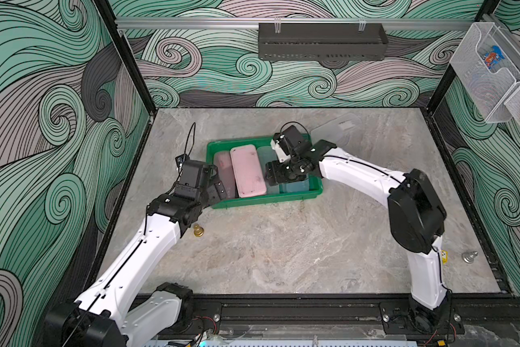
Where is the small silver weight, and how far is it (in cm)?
(467, 257), 83.1 cm
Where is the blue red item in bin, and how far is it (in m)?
(491, 58), 0.856 m
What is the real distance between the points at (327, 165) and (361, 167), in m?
0.074
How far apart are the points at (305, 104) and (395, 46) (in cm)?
41.0
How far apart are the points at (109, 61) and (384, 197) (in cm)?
94.9
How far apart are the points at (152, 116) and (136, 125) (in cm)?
10.0
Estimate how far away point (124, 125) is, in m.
1.074
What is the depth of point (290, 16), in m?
0.976
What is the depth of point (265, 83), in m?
1.193
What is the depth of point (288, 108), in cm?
125.0
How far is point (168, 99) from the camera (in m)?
1.248
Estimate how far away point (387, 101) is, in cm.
126.4
